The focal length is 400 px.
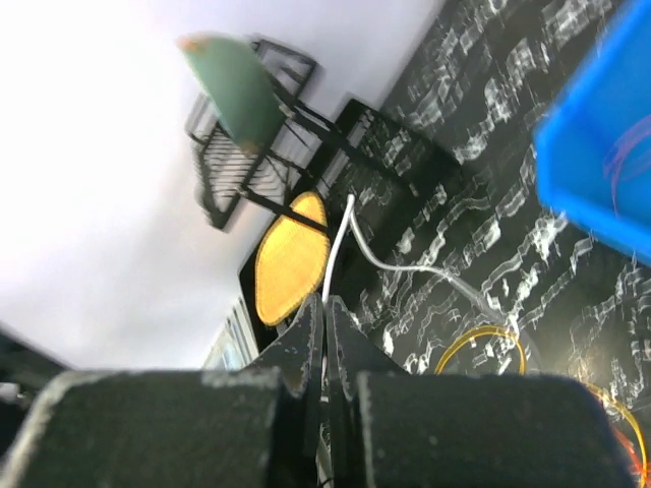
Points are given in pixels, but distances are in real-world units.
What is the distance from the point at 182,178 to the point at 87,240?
0.195 meters

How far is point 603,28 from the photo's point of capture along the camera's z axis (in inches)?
16.61

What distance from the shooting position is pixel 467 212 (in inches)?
19.17

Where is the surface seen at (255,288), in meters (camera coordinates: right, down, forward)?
(-0.136, 0.074, 0.739)

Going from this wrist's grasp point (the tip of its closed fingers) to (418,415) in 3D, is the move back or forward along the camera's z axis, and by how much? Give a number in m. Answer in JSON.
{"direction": "back", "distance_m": 0.117}

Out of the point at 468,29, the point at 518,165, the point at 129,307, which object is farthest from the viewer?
the point at 129,307

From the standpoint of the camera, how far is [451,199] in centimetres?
51.3

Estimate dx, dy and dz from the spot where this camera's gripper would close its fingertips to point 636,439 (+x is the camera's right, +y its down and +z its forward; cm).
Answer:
(23.8, 12.8, 15.5)

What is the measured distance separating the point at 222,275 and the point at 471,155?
1.769 ft

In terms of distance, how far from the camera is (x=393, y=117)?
0.657 m

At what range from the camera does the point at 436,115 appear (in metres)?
0.580

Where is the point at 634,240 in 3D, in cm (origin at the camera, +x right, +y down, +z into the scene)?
(22.8, -0.6, 29.5)

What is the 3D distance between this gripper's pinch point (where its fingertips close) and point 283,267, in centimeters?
55.5

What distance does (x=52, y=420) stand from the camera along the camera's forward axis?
32 mm

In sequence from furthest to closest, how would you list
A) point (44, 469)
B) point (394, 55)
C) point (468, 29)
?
1. point (394, 55)
2. point (468, 29)
3. point (44, 469)

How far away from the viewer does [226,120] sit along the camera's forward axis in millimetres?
457

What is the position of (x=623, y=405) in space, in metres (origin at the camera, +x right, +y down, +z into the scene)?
(0.236, 0.126, 0.316)

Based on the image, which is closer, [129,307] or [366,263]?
[366,263]

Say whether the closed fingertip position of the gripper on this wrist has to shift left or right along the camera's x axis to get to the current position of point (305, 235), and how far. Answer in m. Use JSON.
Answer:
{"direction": "left", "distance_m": 0.038}

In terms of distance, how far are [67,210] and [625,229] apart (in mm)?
743

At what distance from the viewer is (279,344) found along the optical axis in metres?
0.094

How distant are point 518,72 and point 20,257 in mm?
802

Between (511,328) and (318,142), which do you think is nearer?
(511,328)

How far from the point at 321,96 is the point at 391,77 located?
125 millimetres

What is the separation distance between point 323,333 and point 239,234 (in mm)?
709

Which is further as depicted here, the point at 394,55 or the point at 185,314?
the point at 185,314

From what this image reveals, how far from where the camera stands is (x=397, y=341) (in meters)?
0.513
